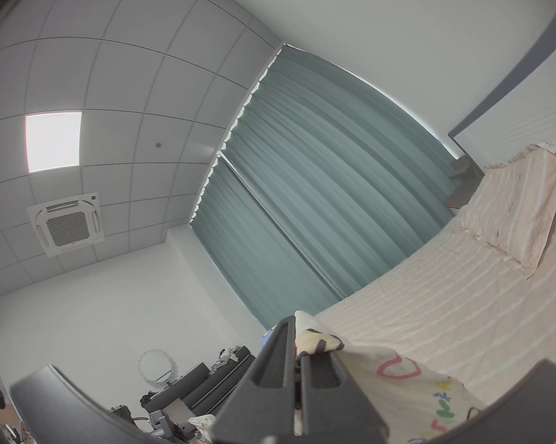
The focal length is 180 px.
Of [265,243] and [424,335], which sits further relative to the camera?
[265,243]

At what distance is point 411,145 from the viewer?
1216 mm

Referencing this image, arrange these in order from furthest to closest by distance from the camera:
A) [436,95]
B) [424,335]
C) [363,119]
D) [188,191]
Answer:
[188,191]
[363,119]
[436,95]
[424,335]

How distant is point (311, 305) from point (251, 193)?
1.62m

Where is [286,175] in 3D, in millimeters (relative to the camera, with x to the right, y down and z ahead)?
(88, -519, 1938)

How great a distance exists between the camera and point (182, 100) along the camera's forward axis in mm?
1549

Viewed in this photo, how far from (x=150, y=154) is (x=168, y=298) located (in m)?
2.15

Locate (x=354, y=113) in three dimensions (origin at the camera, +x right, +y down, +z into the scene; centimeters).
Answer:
(69.5, -101.8, 141.0)

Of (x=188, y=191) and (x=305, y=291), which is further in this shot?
(x=188, y=191)

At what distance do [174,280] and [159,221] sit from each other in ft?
3.35

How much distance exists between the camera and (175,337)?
216.6cm

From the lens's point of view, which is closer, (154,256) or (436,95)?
(436,95)

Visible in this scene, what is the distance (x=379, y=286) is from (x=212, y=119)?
8.224 feet

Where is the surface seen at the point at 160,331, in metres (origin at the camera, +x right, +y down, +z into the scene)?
(-1.759, 1.585, 2.099)

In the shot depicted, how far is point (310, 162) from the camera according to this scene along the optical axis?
5.770ft

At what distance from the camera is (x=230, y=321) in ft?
8.10

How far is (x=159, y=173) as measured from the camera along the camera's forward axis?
2055 millimetres

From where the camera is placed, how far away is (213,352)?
2287 mm

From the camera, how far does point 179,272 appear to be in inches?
115.16

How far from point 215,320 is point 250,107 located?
10.470 ft

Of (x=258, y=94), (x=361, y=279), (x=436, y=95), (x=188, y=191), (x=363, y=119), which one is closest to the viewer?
(x=436, y=95)

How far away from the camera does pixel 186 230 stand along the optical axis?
3.18 meters

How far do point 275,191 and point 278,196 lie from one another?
0.217 ft
